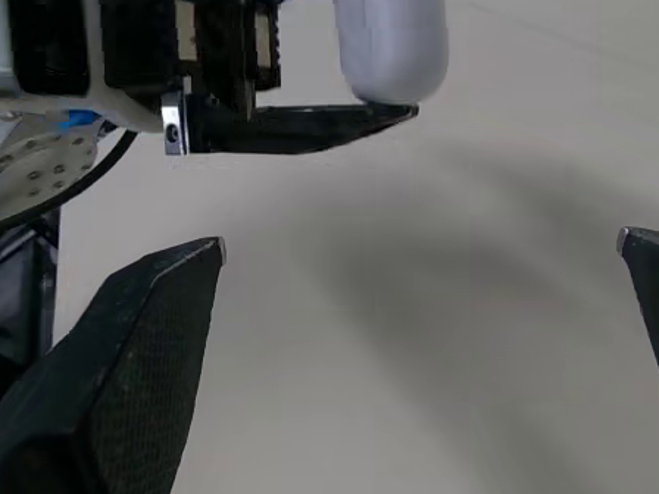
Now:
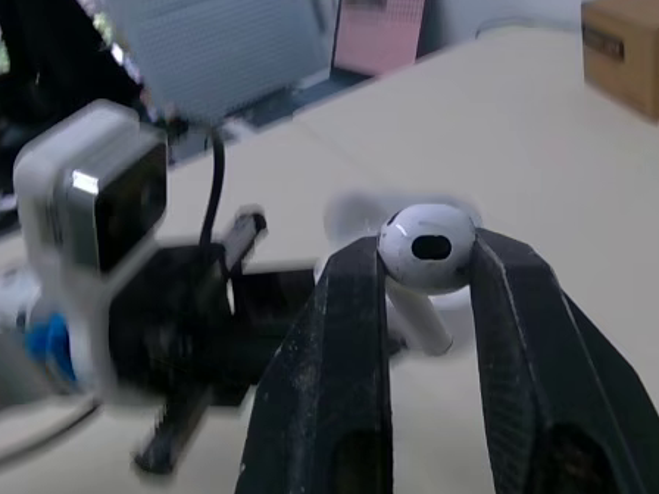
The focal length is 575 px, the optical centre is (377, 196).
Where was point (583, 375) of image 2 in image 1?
on the gripper
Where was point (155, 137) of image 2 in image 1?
moved
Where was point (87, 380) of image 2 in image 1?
moved
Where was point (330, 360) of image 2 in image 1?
on the gripper
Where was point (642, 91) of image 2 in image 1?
out of view
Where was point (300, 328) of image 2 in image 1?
on the gripper
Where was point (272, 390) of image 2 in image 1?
on the gripper
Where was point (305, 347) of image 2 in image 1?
on the gripper
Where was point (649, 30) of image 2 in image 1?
out of view
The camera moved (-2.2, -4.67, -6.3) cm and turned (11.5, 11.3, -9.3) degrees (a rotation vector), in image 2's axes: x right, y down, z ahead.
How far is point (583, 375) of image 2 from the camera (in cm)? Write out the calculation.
Match in image 1: it moves with the camera, so can't triangulate
Estimated depth ≈ 6.4 cm
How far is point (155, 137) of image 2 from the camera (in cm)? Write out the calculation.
Match in image 1: it moved, so can't triangulate
Estimated depth ≈ 20.4 cm
